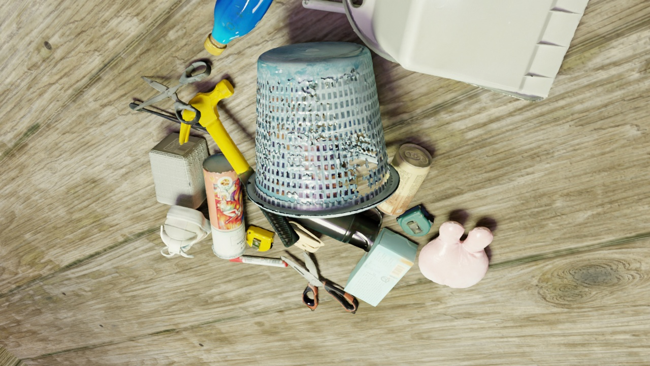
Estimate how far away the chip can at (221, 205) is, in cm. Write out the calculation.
Edges: (219, 153), (231, 259)
Actual size across the view ≈ 21.0 cm
Size in pixels = √((231 - 219)² + (259 - 153)²) = 107 px
Focal length ≈ 470 px
Distance from the camera = focal length × actual size / size in pixels = 470 × 21.0 / 107 = 92.2 cm
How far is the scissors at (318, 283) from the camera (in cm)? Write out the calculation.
Edges: (281, 256), (356, 310)
Actual size across the view ≈ 20.4 cm
Size in pixels = √((356 - 281)² + (310 - 256)²) = 92 px
Distance from the camera = focal length × actual size / size in pixels = 470 × 20.4 / 92 = 104.2 cm
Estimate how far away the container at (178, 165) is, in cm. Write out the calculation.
Edges: (177, 133), (177, 205)
Actual size across the view ≈ 13.7 cm
Size in pixels = 205 - 133 = 72 px
Distance from the camera = focal length × actual size / size in pixels = 470 × 13.7 / 72 = 89.4 cm
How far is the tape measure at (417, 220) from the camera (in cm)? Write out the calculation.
Edges: (404, 231), (430, 213)
Actual size across the view ≈ 5.5 cm
Size in pixels = √((430 - 404)² + (231 - 213)²) = 32 px
Distance from the camera = focal length × actual size / size in pixels = 470 × 5.5 / 32 = 80.8 cm
